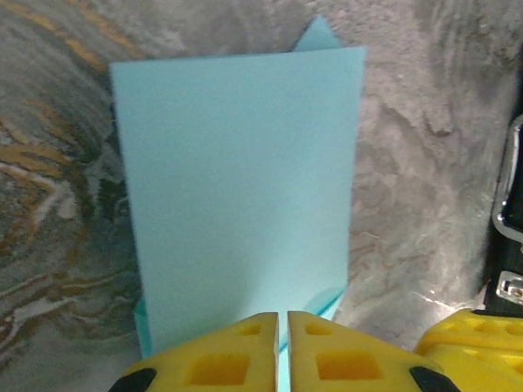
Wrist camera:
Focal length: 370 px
Tell me the sideways distance I'd have to cover to line up with the sheet seen at (244, 184). -> Left by 0.010 meters
If we only count the gripper's forward direction, how far is the sheet seen at (244, 184) from the fingertips? -> 0.024 meters
Does the hand have to go higher or lower in its camera image to point at the sheet seen at (244, 184)? -> Up
